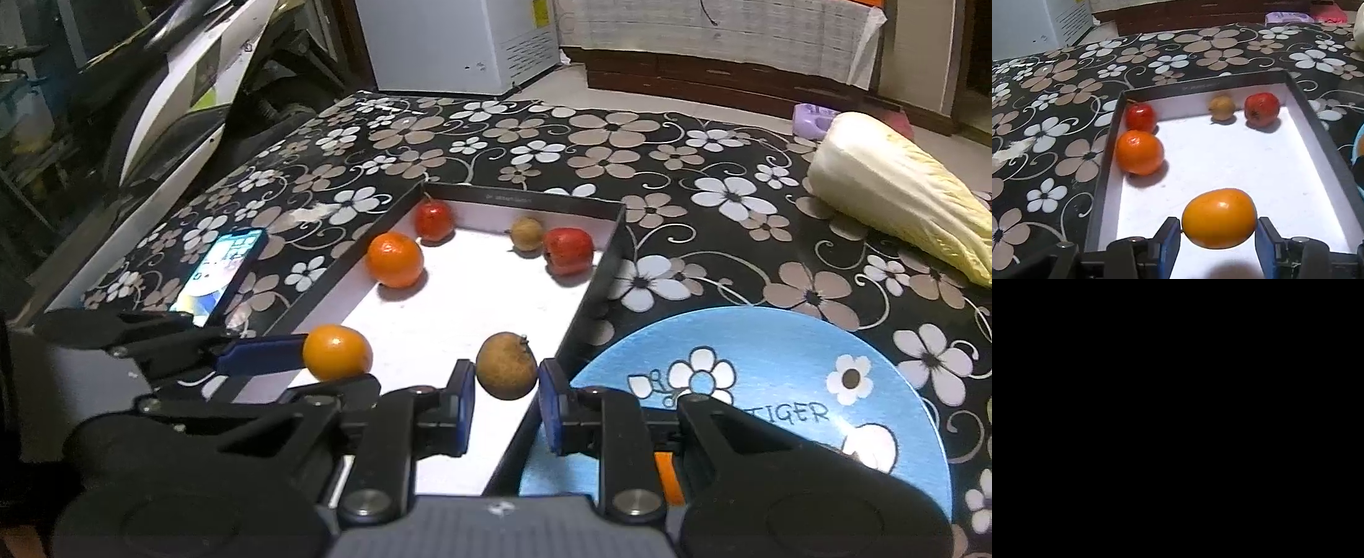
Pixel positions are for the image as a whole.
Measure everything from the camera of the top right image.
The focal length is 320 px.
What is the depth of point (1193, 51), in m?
0.469
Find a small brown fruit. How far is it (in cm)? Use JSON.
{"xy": [1221, 107], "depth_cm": 31.2}
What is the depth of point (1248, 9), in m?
1.669
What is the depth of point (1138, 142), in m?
0.254
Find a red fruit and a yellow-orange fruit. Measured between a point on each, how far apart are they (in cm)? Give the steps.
Red fruit: at (1141, 116), depth ≈ 30.4 cm
Yellow-orange fruit: at (1219, 218), depth ≈ 14.3 cm
Difference across the image ≈ 9.9 cm
Depth difference = 30.4 − 14.3 = 16.1 cm
Total distance = √(difference across the image² + depth difference²) = √(9.9² + 16.1²) = 18.9 cm
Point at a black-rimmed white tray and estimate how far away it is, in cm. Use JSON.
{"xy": [1321, 156], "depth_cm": 25.0}
